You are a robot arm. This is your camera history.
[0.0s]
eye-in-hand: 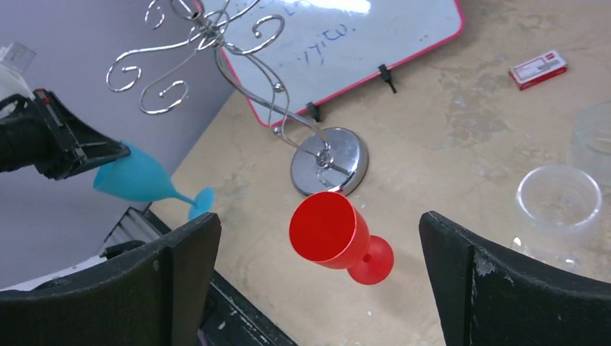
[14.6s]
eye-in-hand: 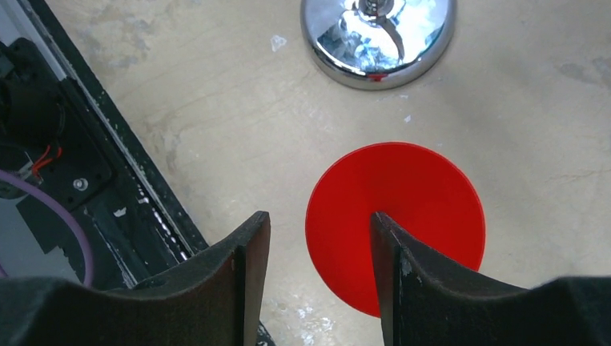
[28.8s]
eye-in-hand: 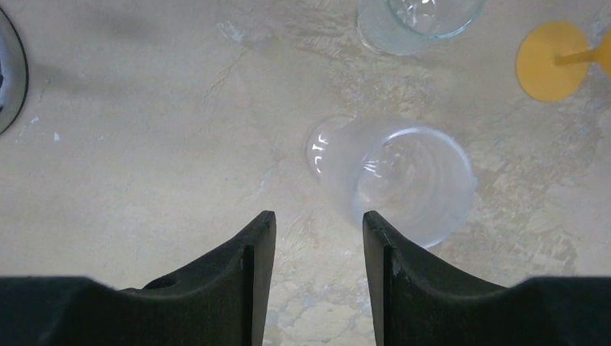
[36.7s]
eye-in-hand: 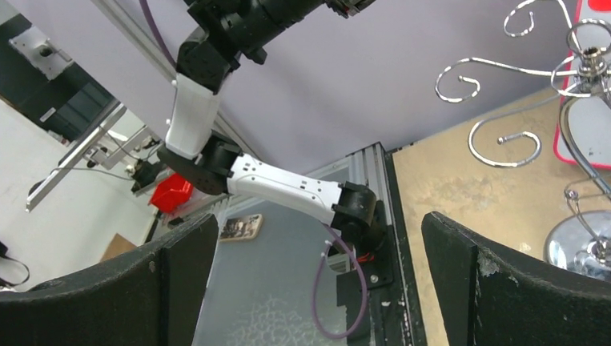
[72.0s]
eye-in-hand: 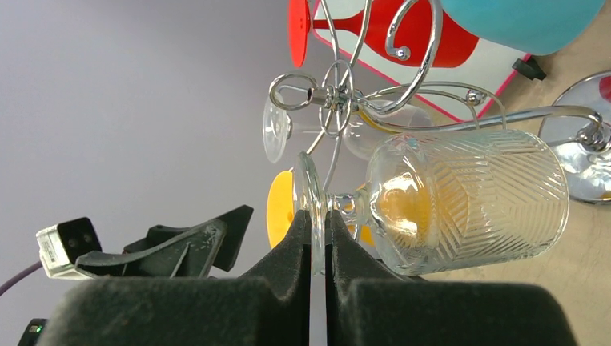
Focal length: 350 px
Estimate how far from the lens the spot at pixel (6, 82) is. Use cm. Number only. 56.9
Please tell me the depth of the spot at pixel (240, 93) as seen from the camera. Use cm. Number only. 66.5
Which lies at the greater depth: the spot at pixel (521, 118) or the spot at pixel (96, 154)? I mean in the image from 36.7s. spot at pixel (96, 154)
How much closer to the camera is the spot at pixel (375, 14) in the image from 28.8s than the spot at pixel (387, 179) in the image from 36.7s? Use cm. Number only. 52.8
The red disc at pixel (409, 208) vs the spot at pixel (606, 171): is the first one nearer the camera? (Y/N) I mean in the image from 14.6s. Y
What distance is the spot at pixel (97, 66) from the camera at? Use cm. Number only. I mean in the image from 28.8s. 31.0
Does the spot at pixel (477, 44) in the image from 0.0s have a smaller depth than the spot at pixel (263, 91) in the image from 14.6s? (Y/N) N
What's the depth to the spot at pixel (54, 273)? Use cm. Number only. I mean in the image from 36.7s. 226.7
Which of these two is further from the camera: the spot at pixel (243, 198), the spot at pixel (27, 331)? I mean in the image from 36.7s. spot at pixel (243, 198)
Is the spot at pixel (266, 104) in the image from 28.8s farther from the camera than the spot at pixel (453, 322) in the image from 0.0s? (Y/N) Y
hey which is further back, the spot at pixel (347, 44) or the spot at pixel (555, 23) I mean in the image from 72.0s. spot at pixel (347, 44)
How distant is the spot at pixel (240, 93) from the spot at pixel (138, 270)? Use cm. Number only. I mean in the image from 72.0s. 44.2
